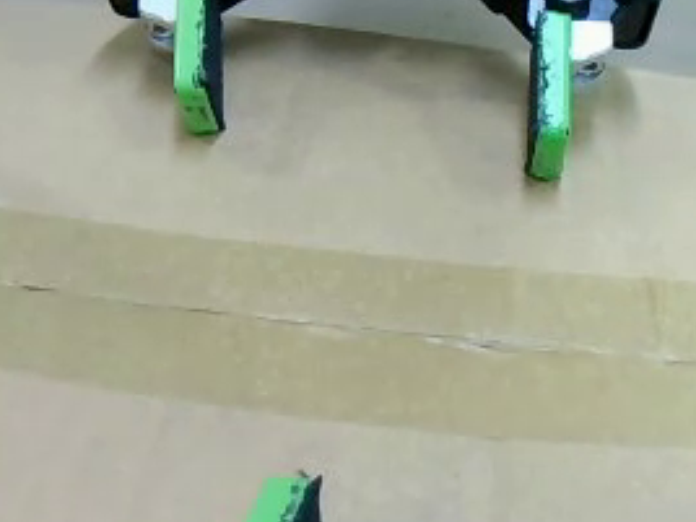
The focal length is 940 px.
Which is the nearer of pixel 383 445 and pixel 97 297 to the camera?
pixel 383 445

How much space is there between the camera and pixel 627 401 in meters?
0.171

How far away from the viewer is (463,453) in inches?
6.37

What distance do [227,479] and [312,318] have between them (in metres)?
0.042

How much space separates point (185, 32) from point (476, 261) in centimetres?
9.4

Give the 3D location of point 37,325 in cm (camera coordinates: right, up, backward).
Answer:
(-6.4, -1.3, -18.7)

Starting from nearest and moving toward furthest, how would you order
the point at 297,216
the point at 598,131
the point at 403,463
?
the point at 403,463, the point at 297,216, the point at 598,131

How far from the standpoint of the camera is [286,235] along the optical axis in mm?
213

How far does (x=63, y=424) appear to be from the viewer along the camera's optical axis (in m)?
0.167

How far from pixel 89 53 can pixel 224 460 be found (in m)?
0.154

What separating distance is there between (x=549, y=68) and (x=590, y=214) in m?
0.037

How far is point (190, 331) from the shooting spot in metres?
0.185

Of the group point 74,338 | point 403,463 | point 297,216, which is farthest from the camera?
point 297,216

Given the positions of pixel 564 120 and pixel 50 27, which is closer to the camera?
pixel 564 120

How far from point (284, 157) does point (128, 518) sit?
11.0 cm

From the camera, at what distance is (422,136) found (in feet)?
0.804

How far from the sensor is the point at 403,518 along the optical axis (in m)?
0.152

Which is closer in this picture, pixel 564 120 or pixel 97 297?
pixel 97 297

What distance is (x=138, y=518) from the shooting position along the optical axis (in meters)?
0.152

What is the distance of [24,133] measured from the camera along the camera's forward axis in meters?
0.240

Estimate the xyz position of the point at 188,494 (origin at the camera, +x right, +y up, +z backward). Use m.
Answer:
(-0.028, -0.039, -0.156)

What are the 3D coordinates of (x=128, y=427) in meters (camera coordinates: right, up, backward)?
(-0.040, -0.030, -0.166)

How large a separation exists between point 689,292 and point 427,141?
0.263ft
